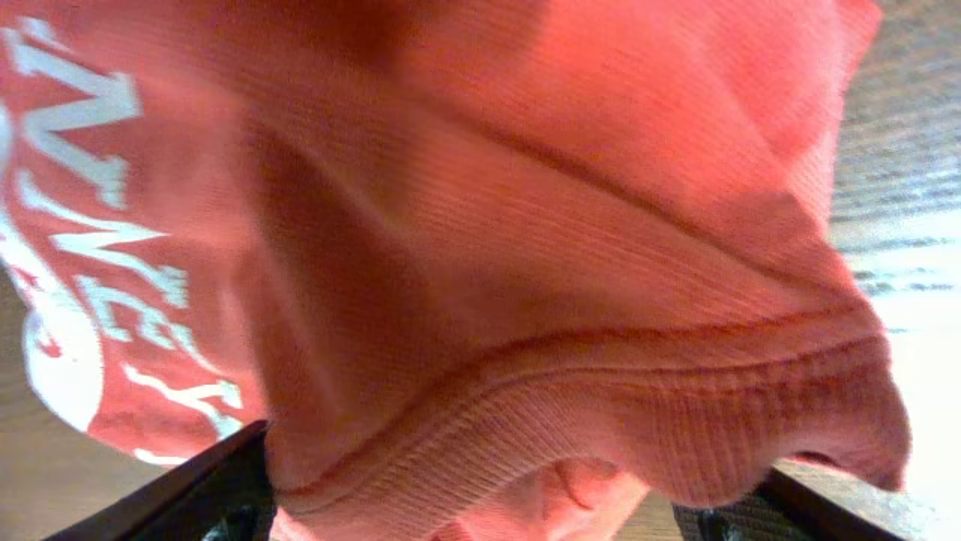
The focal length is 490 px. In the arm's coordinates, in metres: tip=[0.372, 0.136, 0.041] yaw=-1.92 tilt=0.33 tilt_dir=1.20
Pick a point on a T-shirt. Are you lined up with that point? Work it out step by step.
T-shirt: pixel (415, 227)
Where the gripper would land: (475, 448)
Gap right in the image ≈ -0.009 m
Gap up in the image ≈ 0.046 m
Image right, in the arm's axes = (cos(yaw), sin(yaw)) = (cos(-1.92), sin(-1.92)) = (-0.342, -0.940)
Image up, in the arm's axes = (-sin(yaw), cos(yaw)) = (0.940, -0.342)
Move = gap right * image right + gap up * image up = -0.009 * (-0.342, -0.940) + 0.046 * (0.940, -0.342) = (0.046, -0.007) m
Goal = tip + move = (0.372, 0.136) + (0.046, -0.007) = (0.418, 0.129) m
Distance to move = sqrt(0.046^2 + (-0.007)^2) = 0.047 m
Lined up (within 0.02 m)? 0.047 >= 0.02, so no
